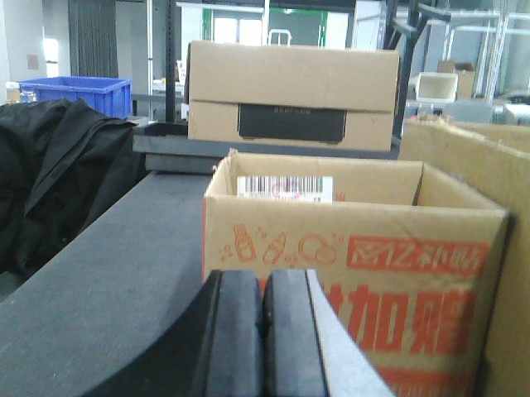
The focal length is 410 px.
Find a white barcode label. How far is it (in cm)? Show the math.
Location: (278, 188)
Edges: (237, 189), (332, 189)
Apparent size = 332 - 237 = 95 px
Real size: about 9.0 cm
Distance = focal length * real size / apparent size = 410 * 9.0 / 95 = 38.8 cm
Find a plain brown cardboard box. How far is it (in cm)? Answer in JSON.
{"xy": [489, 157], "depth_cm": 28.3}
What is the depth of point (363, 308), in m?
0.266
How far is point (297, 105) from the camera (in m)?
0.889
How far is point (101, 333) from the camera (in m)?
0.365
